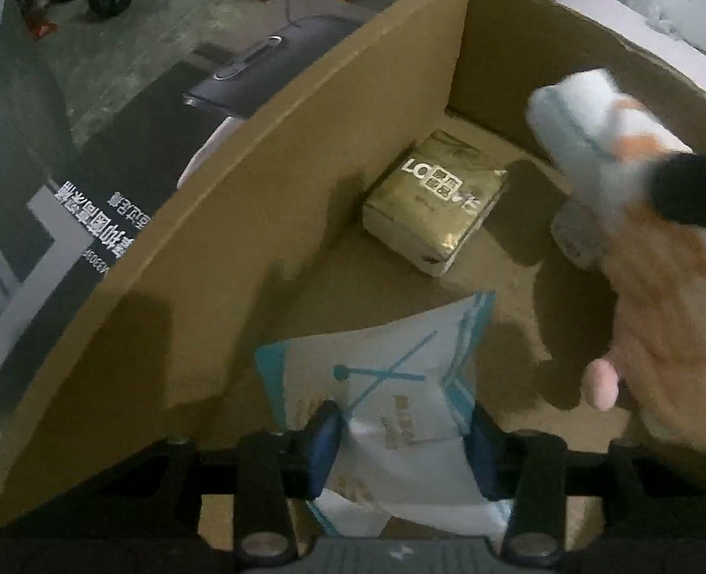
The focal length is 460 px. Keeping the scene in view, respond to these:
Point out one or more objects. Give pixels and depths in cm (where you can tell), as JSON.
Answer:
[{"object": "open cardboard box", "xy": [250, 230], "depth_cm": 17.2}, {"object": "white-and-blue soft pack", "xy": [389, 377]}]

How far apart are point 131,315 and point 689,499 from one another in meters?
0.150

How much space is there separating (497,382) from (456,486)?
10.8cm

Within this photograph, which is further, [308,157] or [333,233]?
[333,233]

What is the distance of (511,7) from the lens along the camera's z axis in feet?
0.694

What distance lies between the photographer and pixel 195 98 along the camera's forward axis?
39.3 centimetres

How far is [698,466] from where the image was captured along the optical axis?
0.195 metres

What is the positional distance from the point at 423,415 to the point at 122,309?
95mm

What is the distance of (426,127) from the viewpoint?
28.4cm

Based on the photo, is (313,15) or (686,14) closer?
(313,15)

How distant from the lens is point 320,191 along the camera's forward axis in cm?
20.7

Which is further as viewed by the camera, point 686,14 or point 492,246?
point 686,14

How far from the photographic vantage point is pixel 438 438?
0.405 ft

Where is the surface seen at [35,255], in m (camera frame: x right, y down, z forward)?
(-0.280, -0.031, 0.332)

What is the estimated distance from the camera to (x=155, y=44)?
1.123 metres

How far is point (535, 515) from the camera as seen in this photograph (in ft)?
0.211

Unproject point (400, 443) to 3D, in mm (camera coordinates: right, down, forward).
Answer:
(13, 45, 127)

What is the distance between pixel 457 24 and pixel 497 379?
20.0 cm
